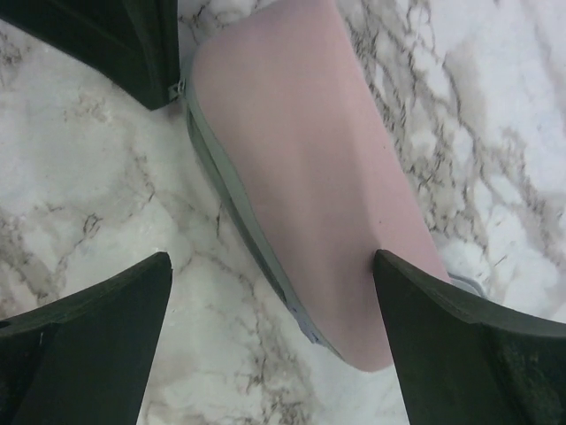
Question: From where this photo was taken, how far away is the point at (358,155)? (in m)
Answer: 0.146

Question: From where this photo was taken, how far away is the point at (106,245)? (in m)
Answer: 0.193

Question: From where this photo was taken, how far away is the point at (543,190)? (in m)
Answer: 0.228

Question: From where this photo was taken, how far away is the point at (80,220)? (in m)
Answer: 0.188

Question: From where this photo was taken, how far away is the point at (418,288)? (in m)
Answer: 0.100

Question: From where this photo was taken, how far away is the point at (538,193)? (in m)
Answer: 0.228

